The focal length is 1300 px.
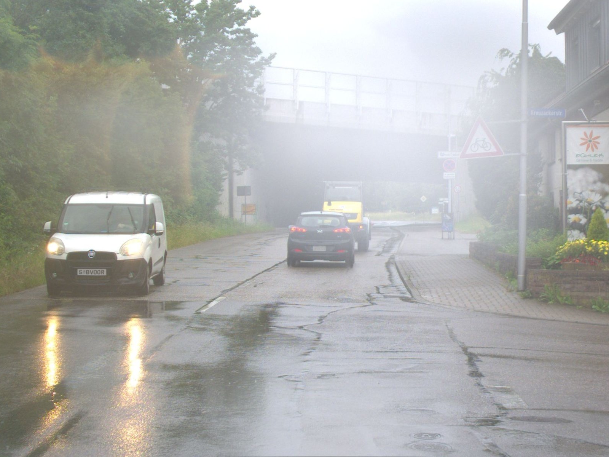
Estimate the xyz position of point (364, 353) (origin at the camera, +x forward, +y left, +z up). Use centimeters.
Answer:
(1355, -62, -129)

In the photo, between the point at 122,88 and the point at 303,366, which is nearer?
the point at 303,366

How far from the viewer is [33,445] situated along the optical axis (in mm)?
8178

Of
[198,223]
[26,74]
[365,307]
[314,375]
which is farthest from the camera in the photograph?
[198,223]

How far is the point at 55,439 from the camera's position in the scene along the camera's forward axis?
850 cm

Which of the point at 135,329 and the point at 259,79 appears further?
the point at 259,79

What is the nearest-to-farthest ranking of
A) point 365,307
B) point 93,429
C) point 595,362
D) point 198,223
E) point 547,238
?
point 93,429, point 595,362, point 365,307, point 547,238, point 198,223

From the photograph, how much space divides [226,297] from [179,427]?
12173 millimetres

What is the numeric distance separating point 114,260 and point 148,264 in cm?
57

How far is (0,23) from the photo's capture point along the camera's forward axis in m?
26.6

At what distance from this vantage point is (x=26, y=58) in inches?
1039

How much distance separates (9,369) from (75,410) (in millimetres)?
2564

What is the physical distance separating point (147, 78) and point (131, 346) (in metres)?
32.9

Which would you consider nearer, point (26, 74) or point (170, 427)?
point (170, 427)

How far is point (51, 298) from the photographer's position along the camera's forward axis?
2070 cm

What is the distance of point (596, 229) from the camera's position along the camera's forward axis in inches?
950

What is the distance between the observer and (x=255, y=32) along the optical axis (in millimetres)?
78606

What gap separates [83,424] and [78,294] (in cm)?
1264

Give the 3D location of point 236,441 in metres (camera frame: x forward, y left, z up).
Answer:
(8.37, 0.43, -1.35)

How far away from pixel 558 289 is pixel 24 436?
46.4ft

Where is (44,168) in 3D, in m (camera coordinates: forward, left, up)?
(31.11, 6.19, 1.41)

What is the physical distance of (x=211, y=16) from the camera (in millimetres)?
77422

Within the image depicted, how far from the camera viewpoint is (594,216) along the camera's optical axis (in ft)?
79.1
